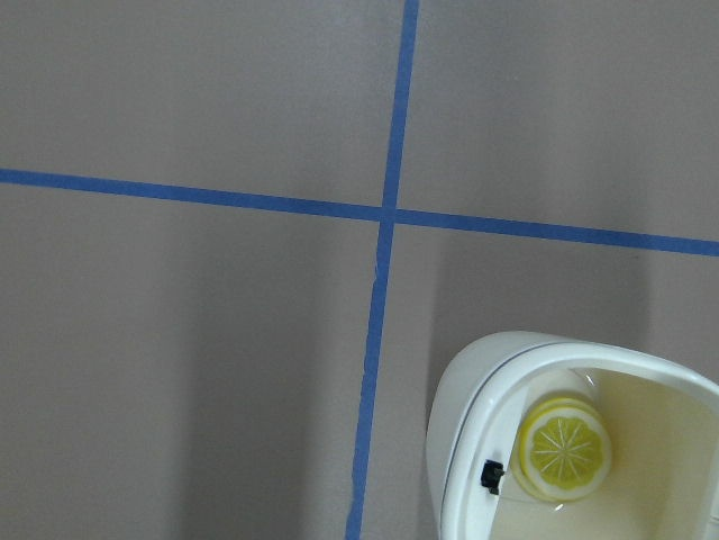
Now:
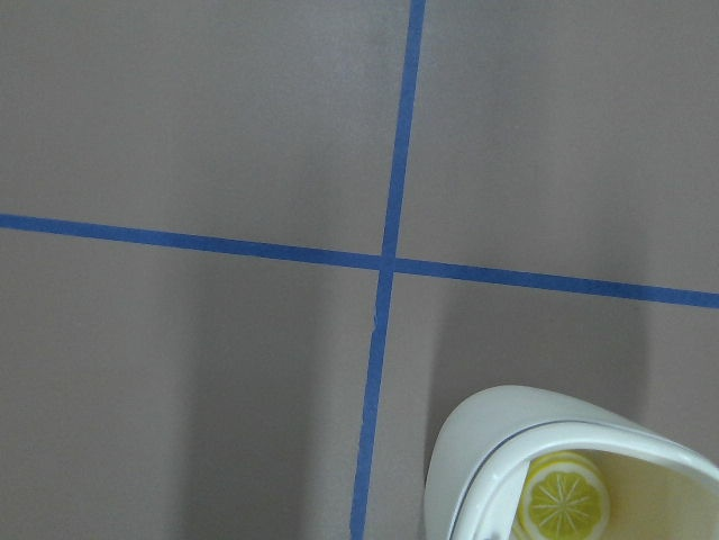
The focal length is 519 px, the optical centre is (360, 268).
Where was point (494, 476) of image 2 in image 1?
[495, 394]
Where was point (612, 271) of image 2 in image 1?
[612, 220]
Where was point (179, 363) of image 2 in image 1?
[181, 315]
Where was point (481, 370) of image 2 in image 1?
[482, 319]
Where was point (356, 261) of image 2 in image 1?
[357, 212]
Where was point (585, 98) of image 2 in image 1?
[584, 48]
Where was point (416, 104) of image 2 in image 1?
[415, 56]
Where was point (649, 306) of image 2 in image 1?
[650, 255]
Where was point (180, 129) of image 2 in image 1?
[181, 84]
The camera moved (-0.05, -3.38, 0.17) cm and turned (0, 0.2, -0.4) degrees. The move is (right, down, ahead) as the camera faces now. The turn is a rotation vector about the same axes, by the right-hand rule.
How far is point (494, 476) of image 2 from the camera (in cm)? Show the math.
Match in image 1: (495, 394)
Lens distortion: small
With the camera's turn undone = (495, 394) rotated by (0, -0.2, 0.4) degrees = (492, 395)
Shift in y = 395 - 476 = -81 px
Pixels from centre = 395 - 268 = 127 px
Depth = (focal length × move down - pixels from centre × move ahead) / shift = (519 × (-3.38) - 127 × 0.17) / (-81) = (-1754.22 - 21.59) / (-81) = -1775.81 / (-81) = 21.9 cm
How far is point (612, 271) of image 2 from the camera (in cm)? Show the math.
Match in image 1: (612, 220)
Lens distortion: small
With the camera's turn undone = (612, 220) rotated by (0, -0.2, 0.4) degrees = (610, 222)
Shift in y = 222 - 271 = -49 px
Pixels from centre = 222 - 268 = -46 px
Depth = (focal length × move down - pixels from centre × move ahead) / shift = (519 × (-3.38) - (-46) × 0.17) / (-49) = (-1754.22 - (-7.82)) / (-49) = -1746.4 / (-49) = 35.6 cm
